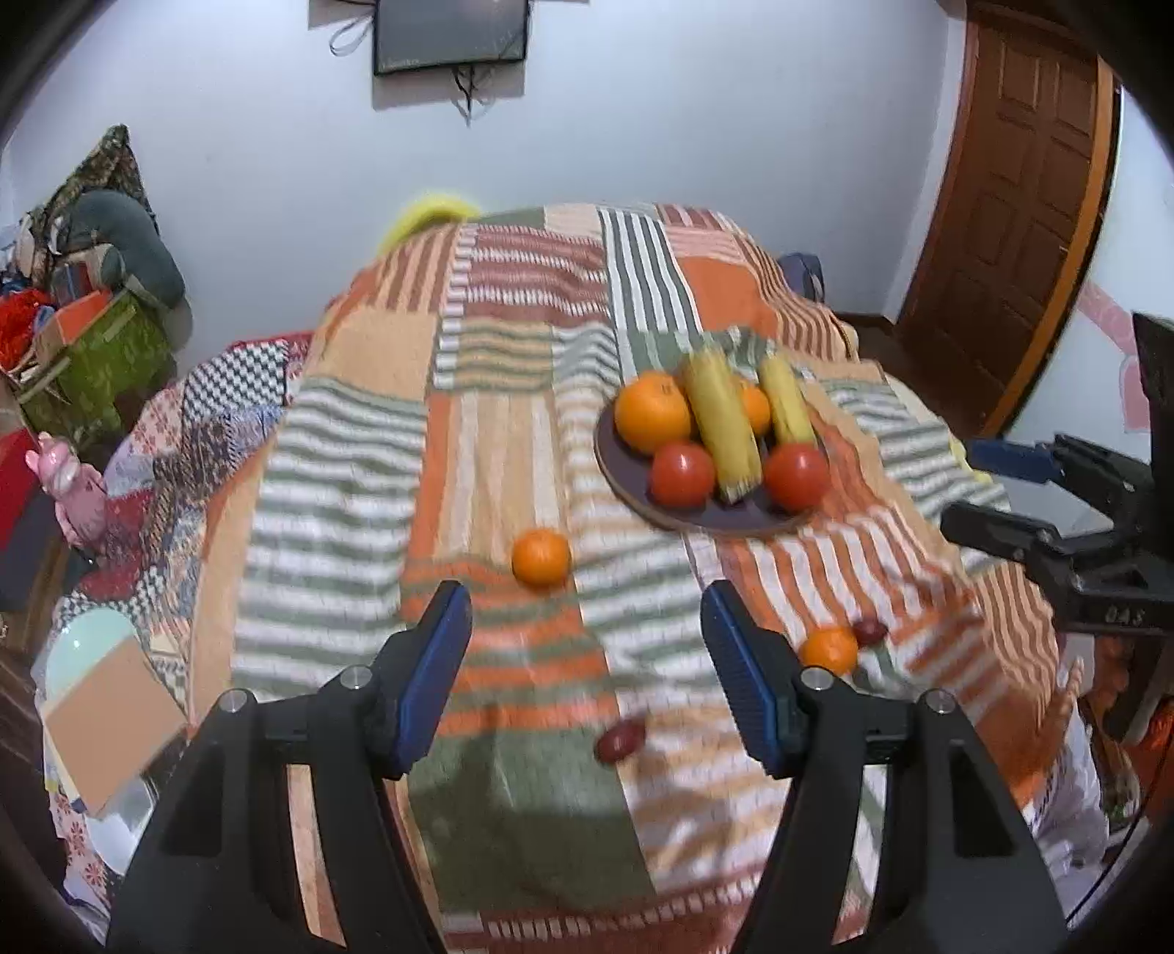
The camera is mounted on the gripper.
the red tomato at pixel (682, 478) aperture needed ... 5 centimetres
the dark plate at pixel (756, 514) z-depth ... 31 centimetres
